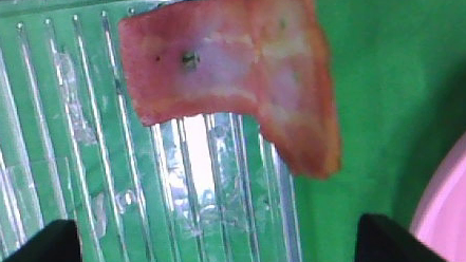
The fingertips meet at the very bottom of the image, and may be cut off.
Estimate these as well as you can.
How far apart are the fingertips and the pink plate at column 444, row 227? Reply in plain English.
The distance separating the pink plate at column 444, row 227 from the fingertips is 0.116 meters.
